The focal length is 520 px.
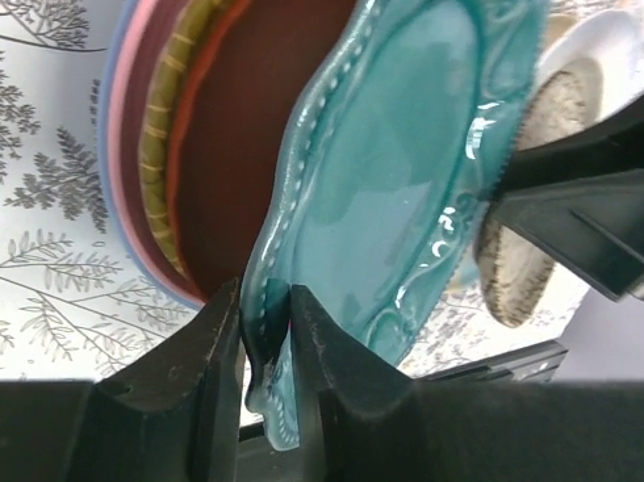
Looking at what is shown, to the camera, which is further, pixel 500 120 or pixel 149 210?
pixel 500 120

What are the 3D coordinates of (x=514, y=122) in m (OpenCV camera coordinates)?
(0.091, -0.057, 0.254)

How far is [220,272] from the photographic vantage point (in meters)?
0.199

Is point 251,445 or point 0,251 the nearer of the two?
point 0,251

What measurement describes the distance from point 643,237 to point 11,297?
28.8cm

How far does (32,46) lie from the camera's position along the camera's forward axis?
154 millimetres

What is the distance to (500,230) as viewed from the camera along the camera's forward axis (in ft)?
1.065

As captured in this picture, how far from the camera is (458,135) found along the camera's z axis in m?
0.237

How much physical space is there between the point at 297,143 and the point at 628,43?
0.312 metres

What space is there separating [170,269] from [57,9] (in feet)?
0.319

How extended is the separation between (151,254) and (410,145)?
0.109 meters

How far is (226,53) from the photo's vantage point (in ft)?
0.500

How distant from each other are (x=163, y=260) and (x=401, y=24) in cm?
11.6

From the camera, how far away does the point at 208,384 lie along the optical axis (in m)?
0.077

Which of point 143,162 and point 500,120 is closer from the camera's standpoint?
point 143,162

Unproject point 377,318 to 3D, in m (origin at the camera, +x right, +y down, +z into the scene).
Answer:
(0.026, 0.036, 0.245)

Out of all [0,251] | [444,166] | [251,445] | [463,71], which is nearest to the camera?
[0,251]

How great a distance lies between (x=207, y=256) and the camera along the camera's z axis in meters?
0.192

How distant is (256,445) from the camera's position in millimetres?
369

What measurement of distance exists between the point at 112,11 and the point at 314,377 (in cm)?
14.7

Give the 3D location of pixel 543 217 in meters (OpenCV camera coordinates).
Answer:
(0.107, -0.012, 0.261)

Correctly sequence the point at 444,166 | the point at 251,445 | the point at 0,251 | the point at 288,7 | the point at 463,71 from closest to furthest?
the point at 288,7
the point at 0,251
the point at 463,71
the point at 444,166
the point at 251,445

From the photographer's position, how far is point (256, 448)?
371mm
